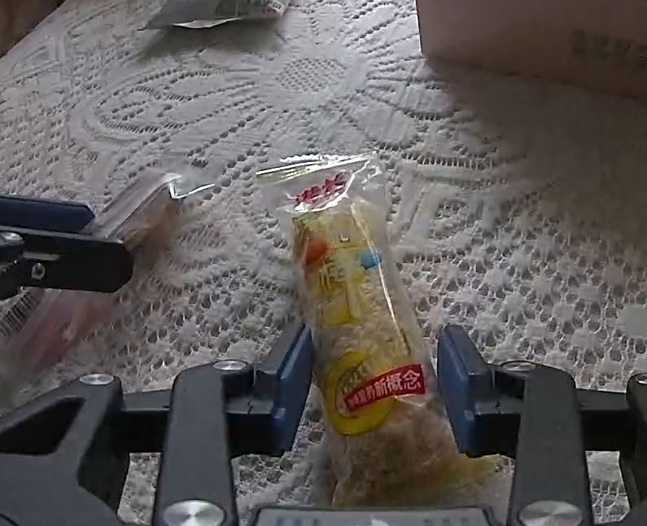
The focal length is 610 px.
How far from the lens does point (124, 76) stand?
326 mm

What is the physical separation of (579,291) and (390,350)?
0.08 metres

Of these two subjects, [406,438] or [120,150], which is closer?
[406,438]

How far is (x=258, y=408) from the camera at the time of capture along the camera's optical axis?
96 millimetres

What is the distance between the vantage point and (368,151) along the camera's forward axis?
0.24 metres

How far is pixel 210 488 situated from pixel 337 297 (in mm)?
85

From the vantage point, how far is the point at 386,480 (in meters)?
0.12

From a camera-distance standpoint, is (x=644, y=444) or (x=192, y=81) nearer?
(x=644, y=444)

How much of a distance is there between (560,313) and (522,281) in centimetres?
1.7

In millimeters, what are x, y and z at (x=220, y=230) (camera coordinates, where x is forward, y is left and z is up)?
(230, 39, 12)

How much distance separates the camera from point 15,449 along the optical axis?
77 millimetres

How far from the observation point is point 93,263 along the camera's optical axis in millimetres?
195

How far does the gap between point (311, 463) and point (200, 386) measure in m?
0.08

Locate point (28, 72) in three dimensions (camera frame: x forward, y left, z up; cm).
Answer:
(35.9, 20.0, 12.2)

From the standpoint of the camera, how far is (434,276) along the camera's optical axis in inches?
7.77

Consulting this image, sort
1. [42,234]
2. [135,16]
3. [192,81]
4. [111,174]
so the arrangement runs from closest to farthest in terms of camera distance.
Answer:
[42,234] < [111,174] < [192,81] < [135,16]

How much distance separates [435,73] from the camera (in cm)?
27.1

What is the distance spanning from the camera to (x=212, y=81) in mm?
304

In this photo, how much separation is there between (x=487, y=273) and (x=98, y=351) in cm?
13.5

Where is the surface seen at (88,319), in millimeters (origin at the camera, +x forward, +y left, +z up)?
(209, 85, -22)

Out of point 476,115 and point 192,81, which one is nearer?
point 476,115

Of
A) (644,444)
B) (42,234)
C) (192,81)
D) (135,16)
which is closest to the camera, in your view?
(644,444)

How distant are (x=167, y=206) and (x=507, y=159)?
13.3 cm
